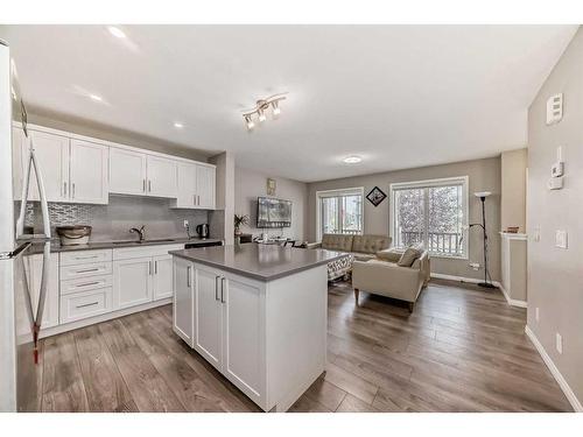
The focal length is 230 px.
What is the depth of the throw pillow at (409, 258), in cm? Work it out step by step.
Edges: (417, 246), (400, 266)
Physical size ≈ 34.7 cm
Apparent size = √((417 − 400)² + (266 − 246)²) = 26 px
Depth = focal length × physical size ÷ apparent size = 230 × 34.7 ÷ 26 = 307.0 cm
